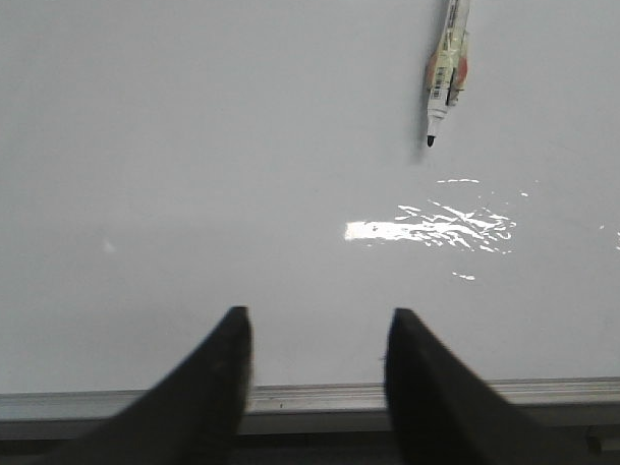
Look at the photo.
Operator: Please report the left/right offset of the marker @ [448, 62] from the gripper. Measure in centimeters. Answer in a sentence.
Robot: The lateral move that lines the hand up with the marker @ [448, 62] is 9.5 centimeters right.
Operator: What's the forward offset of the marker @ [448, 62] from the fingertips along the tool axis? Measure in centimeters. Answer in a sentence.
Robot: Only counting the approach direction, the marker @ [448, 62] is forward of the fingertip plane by 27.4 centimeters.
